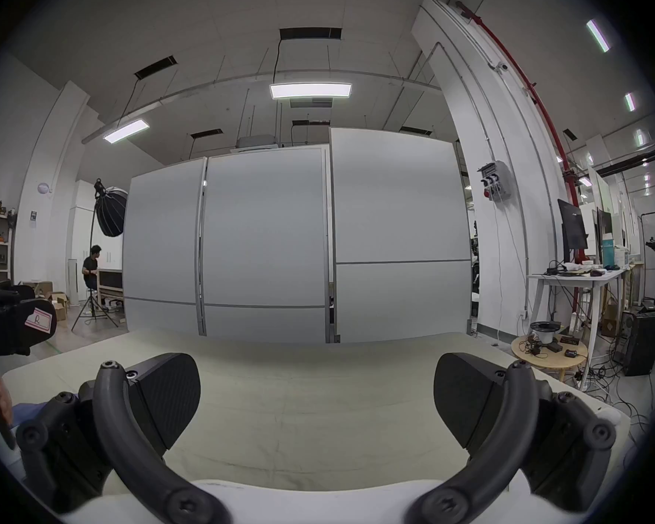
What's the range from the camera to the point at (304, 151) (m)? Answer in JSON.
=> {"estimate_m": 1.52}
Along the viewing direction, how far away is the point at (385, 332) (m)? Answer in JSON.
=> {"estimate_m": 1.50}
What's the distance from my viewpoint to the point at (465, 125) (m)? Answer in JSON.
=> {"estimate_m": 2.03}
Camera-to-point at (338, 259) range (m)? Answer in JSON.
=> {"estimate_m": 1.50}
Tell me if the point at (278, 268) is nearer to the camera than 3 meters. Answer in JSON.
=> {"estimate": true}
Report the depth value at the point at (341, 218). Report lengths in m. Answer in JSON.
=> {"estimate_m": 1.51}
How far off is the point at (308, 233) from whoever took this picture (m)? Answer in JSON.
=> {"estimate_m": 1.51}
